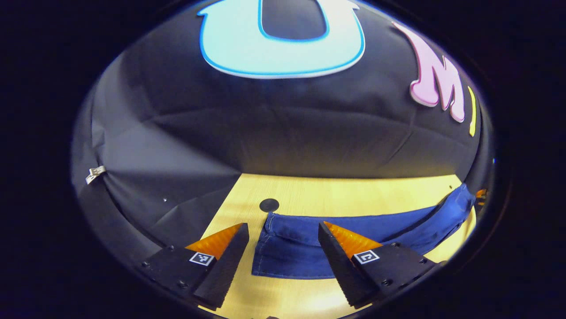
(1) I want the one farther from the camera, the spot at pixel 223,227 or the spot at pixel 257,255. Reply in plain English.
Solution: The spot at pixel 223,227 is further away.
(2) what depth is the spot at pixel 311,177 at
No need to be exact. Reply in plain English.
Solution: Its depth is about 42 centimeters.
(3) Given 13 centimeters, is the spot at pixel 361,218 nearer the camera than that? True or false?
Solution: False.
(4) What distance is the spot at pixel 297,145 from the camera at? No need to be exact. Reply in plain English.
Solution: The camera is 34 centimeters from the spot at pixel 297,145.
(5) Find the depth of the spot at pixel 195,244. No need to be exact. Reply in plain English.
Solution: 8 centimeters.
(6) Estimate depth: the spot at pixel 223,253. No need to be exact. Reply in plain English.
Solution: The camera is 8 centimeters from the spot at pixel 223,253.
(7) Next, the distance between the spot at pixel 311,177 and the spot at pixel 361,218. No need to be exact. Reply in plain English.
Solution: It comes to 20 centimeters.
